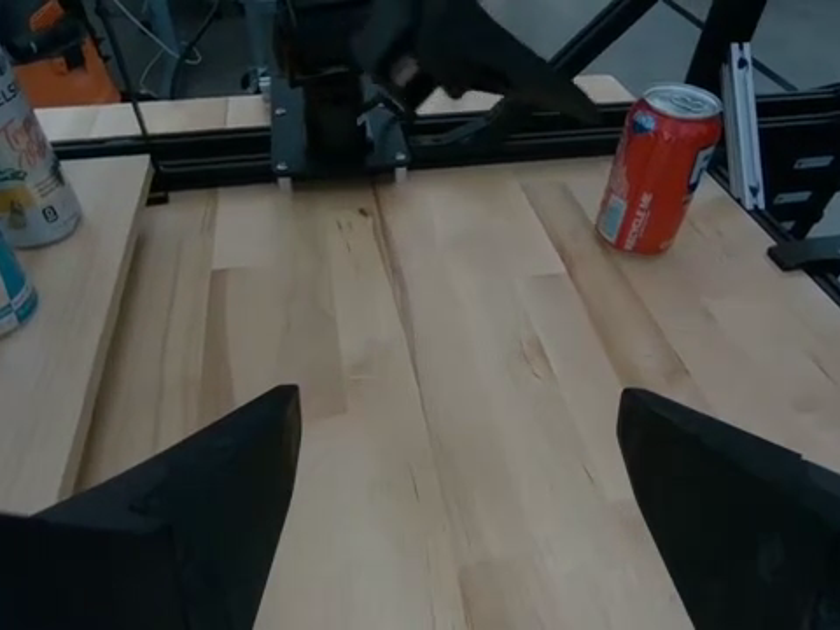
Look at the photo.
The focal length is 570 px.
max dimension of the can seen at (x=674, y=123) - 5.0in
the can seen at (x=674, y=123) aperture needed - 2.4in
